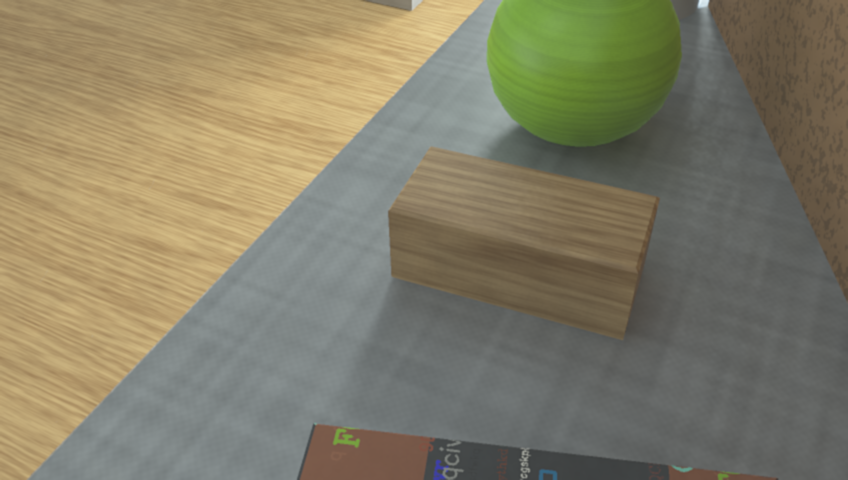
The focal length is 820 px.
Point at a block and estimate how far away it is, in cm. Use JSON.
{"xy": [522, 239], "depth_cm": 20.5}
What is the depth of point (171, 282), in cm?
126.2
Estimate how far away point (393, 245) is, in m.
0.222
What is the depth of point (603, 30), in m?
0.237
